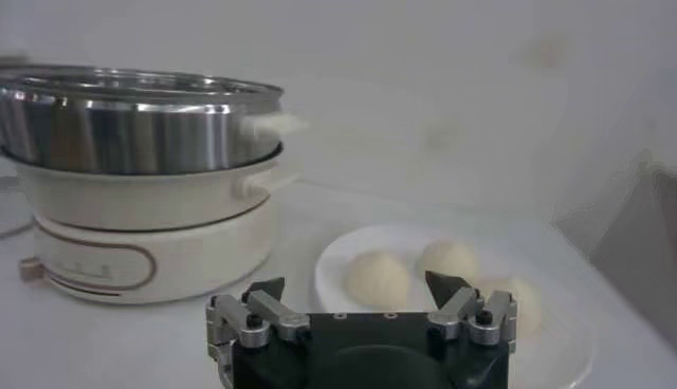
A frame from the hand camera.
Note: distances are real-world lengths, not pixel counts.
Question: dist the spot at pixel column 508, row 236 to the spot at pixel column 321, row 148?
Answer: 41.5 cm

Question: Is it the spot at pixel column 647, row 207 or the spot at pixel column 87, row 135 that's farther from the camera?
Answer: I'd go with the spot at pixel column 647, row 207.

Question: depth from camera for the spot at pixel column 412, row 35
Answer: The depth is 66.6 cm.

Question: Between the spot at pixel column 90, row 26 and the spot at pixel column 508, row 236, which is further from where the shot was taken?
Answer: The spot at pixel column 90, row 26 is more distant.

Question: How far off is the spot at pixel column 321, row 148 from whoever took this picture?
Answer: I'd estimate 74.7 cm.

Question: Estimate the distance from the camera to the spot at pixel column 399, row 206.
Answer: 74.3 cm, roughly.

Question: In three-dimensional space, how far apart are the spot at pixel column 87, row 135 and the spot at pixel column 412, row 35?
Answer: My estimate is 58.2 cm.

